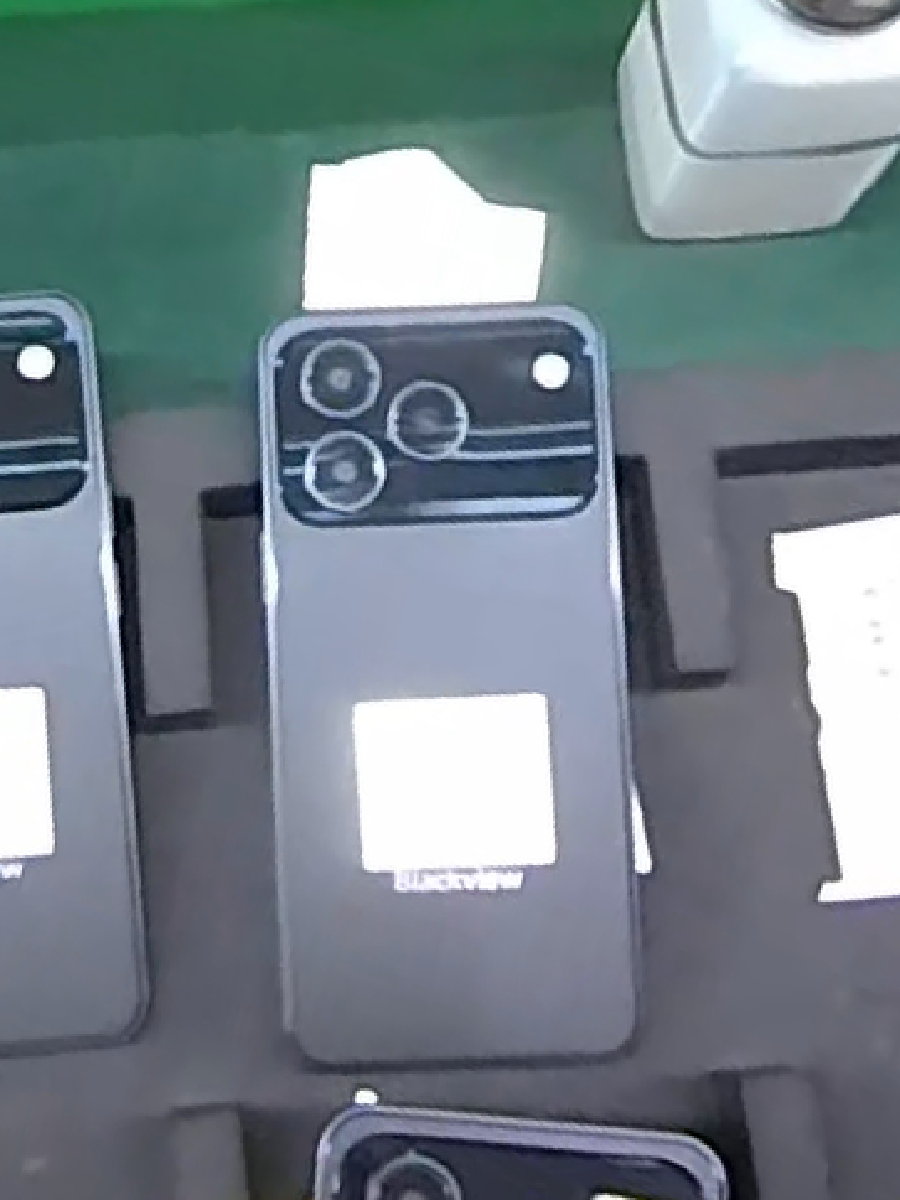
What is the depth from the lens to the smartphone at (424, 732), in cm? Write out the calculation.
Edge pixels: (433, 308), (462, 1061)
Real span across the view ≈ 16.1 cm
Span in the image = √((462 − 433)² + (1061 − 308)²) = 754 px
Focal length ≈ 1530 px
Distance = focal length × real span ÷ span in the image = 1530 × 16.1 ÷ 754 = 32.7 cm
